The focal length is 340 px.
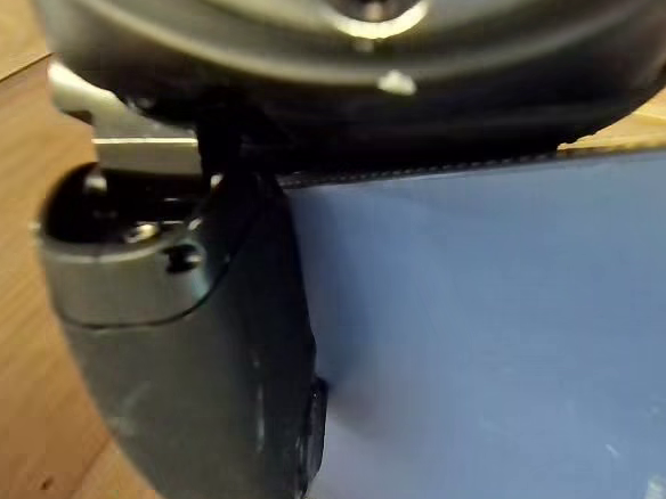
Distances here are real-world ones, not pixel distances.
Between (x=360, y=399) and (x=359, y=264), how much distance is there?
0.037 m

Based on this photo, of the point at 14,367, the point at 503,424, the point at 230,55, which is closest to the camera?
the point at 230,55

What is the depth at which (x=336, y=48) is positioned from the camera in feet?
0.132

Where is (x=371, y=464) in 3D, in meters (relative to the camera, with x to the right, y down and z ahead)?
(0.010, 0.058, 0.091)

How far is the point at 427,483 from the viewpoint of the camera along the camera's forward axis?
8.3 cm

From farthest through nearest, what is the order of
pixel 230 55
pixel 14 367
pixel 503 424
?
pixel 14 367 → pixel 503 424 → pixel 230 55

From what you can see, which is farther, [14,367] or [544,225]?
[14,367]

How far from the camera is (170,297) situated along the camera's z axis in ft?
0.157

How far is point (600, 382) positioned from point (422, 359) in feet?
0.091

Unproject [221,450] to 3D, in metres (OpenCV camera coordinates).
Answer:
(-0.020, 0.037, 0.063)

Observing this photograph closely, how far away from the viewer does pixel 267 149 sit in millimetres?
59

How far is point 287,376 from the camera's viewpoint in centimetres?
6.8

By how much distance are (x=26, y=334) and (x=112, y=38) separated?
34.4 cm

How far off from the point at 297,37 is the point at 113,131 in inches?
1.22

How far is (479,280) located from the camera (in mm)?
53

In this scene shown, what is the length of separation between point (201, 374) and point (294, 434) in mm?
29

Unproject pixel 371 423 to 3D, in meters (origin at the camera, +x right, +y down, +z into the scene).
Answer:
(0.009, 0.043, 0.083)

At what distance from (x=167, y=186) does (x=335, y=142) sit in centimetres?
2.7

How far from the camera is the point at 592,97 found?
0.142 ft

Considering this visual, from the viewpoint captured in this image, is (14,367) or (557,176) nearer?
(557,176)

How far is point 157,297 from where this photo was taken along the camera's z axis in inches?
1.88

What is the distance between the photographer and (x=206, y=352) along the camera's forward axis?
0.172ft
